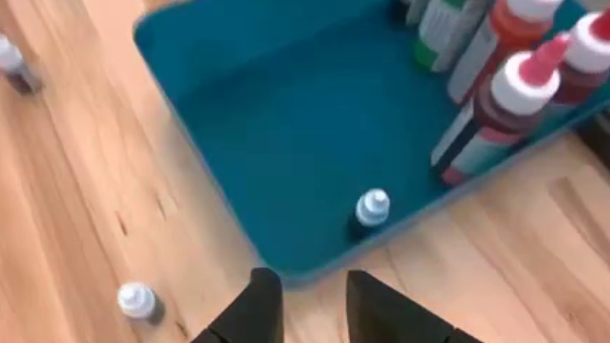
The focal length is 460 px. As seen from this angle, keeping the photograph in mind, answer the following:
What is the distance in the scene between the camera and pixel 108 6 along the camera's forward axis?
0.37 metres

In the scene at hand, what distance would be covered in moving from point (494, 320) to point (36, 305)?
0.27 metres

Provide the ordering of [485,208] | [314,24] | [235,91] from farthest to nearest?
1. [314,24]
2. [235,91]
3. [485,208]

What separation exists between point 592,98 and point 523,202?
0.241 feet

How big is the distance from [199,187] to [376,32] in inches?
7.33

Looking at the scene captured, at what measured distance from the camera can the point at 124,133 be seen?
316 millimetres

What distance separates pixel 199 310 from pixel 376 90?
7.84 inches

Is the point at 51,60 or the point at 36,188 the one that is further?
the point at 51,60

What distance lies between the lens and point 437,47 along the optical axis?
34.0 centimetres

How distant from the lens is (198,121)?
1.059ft

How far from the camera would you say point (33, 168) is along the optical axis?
29.7cm

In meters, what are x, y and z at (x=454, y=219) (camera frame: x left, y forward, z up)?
(-0.096, 0.304, -0.032)

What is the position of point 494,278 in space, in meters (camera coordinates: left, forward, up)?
(-0.115, 0.287, -0.066)

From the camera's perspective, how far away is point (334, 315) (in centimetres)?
26.8

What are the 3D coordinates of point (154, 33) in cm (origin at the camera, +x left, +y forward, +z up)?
(9.4, 28.8, 8.6)

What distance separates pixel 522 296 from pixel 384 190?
0.344 ft

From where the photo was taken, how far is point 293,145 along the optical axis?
0.32 meters

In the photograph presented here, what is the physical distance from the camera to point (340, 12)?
0.37 m

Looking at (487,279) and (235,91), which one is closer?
(487,279)

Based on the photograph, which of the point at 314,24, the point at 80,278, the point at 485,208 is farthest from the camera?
the point at 314,24

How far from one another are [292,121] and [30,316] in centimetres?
20.7

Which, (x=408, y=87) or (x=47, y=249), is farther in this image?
(x=408, y=87)

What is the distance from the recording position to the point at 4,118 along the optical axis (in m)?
0.31
